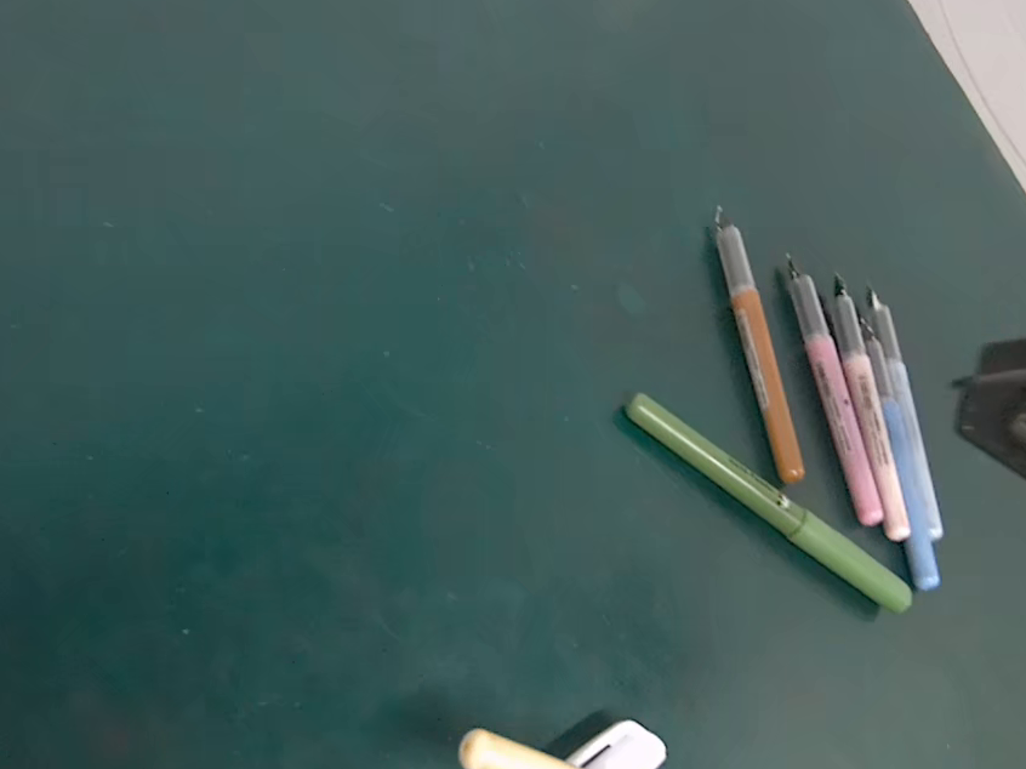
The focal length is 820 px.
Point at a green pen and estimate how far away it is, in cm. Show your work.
Location: (833, 550)
Edge pixels: (627, 402), (909, 605)
Size in the image = √((909 - 627)² + (605 - 402)²) = 347 px
Real size ≈ 13.9 cm
Distance from the camera = focal length × real size / size in the image = 820 × 13.9 / 347 = 32.8 cm
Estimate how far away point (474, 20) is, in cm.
34.1
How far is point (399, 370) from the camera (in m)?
0.264
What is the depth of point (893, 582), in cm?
32.5
